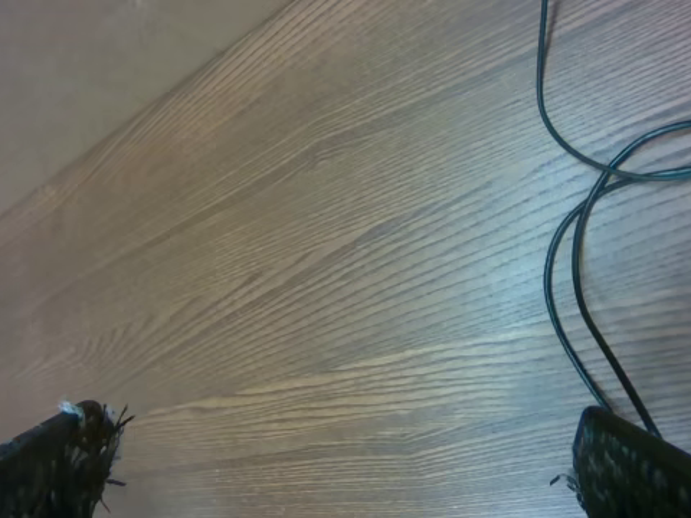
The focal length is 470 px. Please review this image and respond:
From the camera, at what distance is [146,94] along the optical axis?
0.574 meters

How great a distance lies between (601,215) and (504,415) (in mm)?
177

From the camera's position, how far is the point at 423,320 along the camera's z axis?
1.374ft

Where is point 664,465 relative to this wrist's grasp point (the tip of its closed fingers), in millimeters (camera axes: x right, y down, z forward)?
(47, -3, -25)

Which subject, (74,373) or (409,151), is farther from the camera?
(74,373)

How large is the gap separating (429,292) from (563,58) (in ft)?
0.709

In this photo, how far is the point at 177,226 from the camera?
1.891 ft

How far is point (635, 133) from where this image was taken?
334 millimetres

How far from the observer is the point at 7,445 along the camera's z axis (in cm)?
7.1

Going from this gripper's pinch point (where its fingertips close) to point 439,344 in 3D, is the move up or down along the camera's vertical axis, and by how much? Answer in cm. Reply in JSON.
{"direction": "down", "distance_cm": 4.1}

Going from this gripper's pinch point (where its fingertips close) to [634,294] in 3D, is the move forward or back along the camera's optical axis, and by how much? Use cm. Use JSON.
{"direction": "forward", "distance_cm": 24.2}

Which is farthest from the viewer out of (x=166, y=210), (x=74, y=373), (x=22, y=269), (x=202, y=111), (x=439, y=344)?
(x=22, y=269)

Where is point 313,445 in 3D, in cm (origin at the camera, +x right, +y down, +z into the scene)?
(-3.3, 19.2, 48.3)

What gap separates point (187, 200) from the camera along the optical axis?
0.567 metres

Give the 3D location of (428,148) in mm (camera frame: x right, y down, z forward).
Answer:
(74, -98, 414)

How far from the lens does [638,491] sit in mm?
76

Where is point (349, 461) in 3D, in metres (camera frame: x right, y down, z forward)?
(0.004, 0.200, 0.461)

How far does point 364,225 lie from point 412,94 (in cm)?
12.7

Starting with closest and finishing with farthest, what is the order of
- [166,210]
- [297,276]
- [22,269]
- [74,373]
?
[297,276] < [166,210] < [74,373] < [22,269]

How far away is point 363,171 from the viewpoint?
44.6 centimetres

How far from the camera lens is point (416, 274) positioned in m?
0.422

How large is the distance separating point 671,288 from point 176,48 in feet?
1.702

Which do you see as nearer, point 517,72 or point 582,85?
point 582,85

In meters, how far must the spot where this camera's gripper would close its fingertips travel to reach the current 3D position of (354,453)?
0.396

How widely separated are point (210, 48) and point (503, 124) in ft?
1.109

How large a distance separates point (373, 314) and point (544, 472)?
0.632ft

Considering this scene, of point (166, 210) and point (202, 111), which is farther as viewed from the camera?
point (166, 210)
